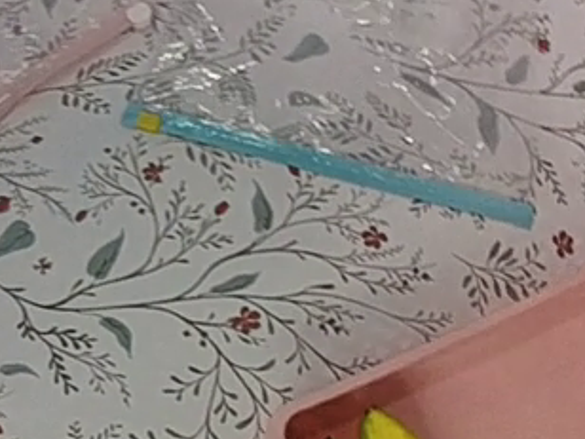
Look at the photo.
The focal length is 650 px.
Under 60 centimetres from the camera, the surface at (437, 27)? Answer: Yep.
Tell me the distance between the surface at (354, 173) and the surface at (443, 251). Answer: 7.2 centimetres.
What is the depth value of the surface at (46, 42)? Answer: 40.8 centimetres.
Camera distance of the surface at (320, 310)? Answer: 36.9 centimetres.
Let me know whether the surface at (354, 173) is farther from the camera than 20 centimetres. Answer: Yep.
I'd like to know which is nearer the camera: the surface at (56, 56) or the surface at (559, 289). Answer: The surface at (559, 289).
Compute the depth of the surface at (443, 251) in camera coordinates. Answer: 38.7 centimetres.
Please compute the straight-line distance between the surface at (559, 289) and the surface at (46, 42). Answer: 35.1 centimetres.
